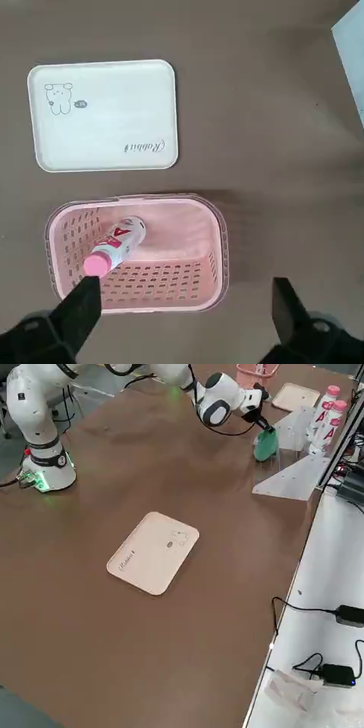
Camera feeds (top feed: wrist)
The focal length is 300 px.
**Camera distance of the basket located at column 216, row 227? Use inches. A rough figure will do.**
18

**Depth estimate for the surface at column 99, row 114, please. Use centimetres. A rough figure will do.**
63

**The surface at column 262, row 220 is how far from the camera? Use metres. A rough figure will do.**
0.62

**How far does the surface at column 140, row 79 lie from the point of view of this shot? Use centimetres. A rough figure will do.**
61

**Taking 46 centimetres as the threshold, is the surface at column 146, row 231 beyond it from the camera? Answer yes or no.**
Yes

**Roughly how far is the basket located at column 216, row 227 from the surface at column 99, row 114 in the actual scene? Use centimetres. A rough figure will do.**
36

